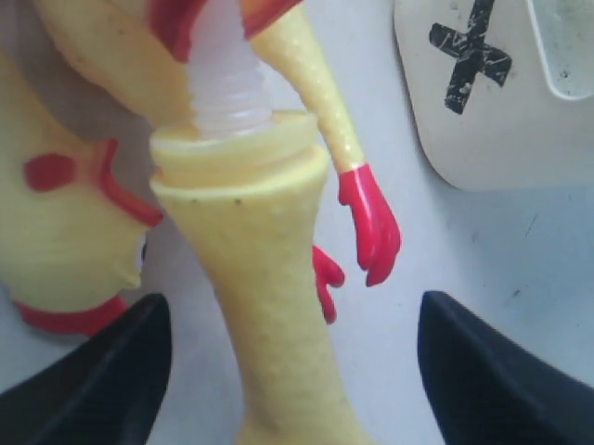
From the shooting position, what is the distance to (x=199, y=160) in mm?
89

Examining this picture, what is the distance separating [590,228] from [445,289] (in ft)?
0.66

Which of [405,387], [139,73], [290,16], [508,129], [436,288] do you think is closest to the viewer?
[139,73]

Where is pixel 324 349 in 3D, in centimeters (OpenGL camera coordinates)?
(0.8, -3.9, -12.1)

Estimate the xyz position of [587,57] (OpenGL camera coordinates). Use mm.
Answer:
(260, 129, -411)

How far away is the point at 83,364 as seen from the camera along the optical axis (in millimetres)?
83

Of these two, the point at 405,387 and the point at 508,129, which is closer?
the point at 508,129

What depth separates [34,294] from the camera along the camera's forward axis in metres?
0.16

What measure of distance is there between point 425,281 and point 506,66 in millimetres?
134

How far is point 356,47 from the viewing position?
0.29 m

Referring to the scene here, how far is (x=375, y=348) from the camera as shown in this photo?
0.26 meters

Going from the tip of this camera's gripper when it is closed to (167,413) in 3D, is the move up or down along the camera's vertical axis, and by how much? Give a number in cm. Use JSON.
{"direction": "down", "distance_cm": 5.8}

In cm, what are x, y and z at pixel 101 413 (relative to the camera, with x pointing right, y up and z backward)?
(-3.4, -3.7, -8.0)

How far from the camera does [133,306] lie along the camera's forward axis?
108mm

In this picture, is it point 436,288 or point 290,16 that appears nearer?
point 290,16

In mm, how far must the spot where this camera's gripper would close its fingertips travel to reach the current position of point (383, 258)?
55

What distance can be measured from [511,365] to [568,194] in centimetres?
37.4

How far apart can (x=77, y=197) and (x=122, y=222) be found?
0.02m

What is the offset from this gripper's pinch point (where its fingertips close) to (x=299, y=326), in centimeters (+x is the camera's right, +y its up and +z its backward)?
(0.1, 0.1, 0.7)

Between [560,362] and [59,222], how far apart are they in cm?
36.6

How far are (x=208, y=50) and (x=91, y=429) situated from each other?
0.237 ft

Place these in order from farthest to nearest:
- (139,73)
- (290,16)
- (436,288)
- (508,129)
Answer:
1. (436,288)
2. (508,129)
3. (290,16)
4. (139,73)

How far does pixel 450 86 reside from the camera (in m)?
0.27

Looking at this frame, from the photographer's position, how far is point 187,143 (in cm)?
9.1

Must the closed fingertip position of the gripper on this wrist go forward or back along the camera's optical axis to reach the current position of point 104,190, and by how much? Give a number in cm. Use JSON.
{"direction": "forward", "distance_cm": 3.9}

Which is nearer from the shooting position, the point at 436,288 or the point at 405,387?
the point at 405,387

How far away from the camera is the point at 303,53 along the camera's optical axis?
0.527 ft
